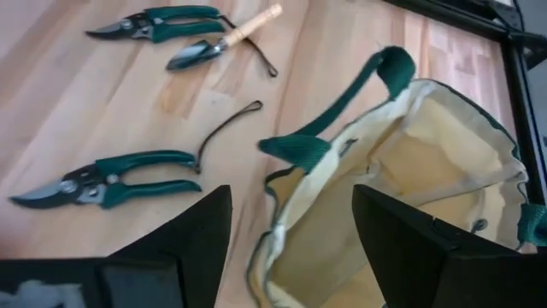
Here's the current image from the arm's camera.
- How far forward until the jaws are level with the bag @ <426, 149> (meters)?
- 0.132 meters
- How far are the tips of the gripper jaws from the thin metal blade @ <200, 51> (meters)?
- 0.296 meters
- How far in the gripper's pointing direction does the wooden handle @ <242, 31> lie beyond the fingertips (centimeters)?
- 30.8 centimeters
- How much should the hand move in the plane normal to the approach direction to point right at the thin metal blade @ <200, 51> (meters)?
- left 0.101 meters; up 0.051 meters
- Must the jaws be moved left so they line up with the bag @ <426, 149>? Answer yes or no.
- no
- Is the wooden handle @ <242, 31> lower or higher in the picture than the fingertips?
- higher
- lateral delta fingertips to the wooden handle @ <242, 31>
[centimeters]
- left 5.2 centimeters
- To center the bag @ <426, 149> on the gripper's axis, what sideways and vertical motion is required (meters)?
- right 0.123 meters; down 0.027 meters
